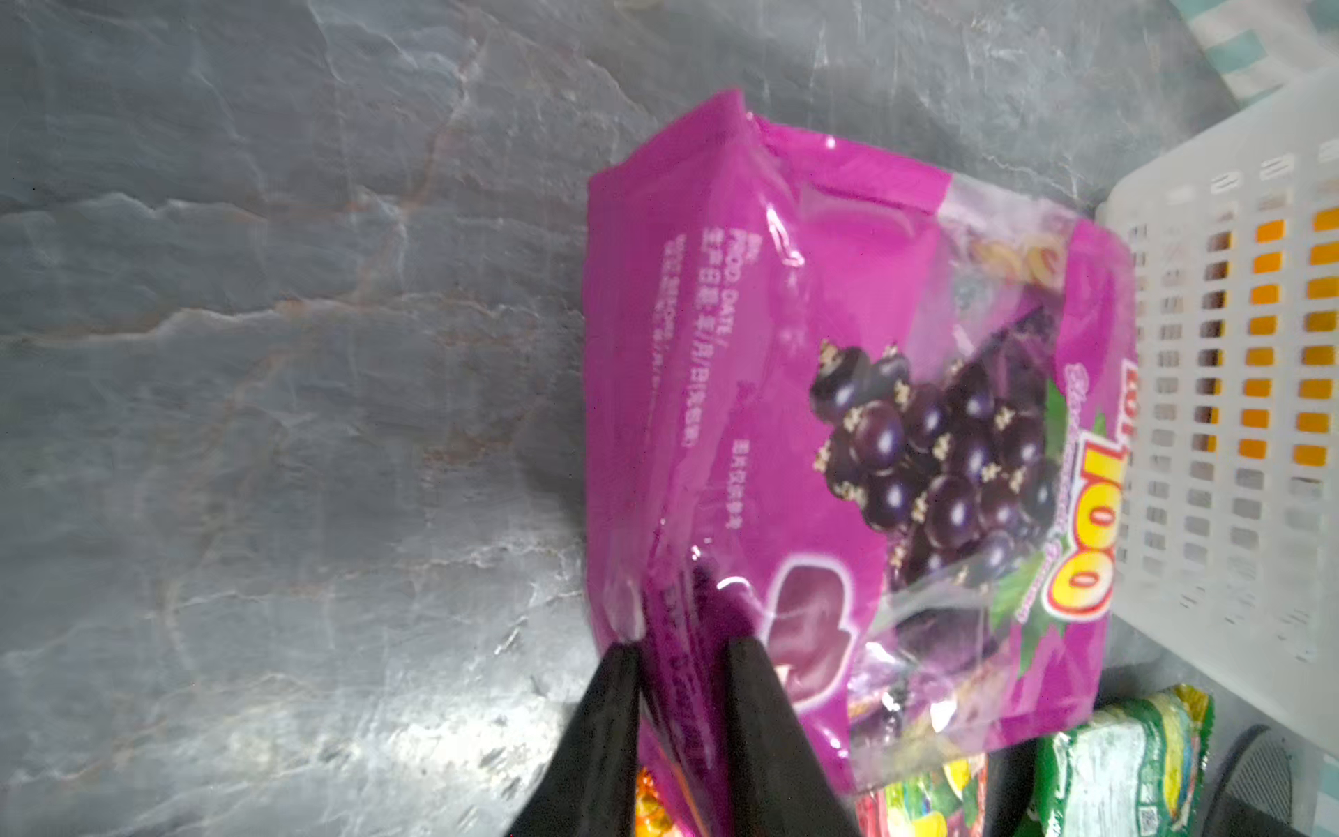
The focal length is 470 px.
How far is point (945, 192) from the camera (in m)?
0.104
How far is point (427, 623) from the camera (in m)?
0.117
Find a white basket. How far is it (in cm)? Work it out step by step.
Position in the image: (1224, 216)
Endpoints: (1219, 125), (1219, 681)
Span in the image = 681 − 125 = 556 px
Physical span ≈ 20.5 cm
Distance = focal length × physical span / span in the image = 470 × 20.5 / 556 = 17.3 cm
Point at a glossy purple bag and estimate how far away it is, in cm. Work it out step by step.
Position in the image: (862, 376)
Endpoints: (857, 144), (866, 787)
Span in the image = √((866 − 857)² + (787 − 144)²) = 643 px
Physical span ≈ 13.2 cm
Distance = focal length × physical span / span in the image = 470 × 13.2 / 643 = 9.6 cm
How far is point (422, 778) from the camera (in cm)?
11.8
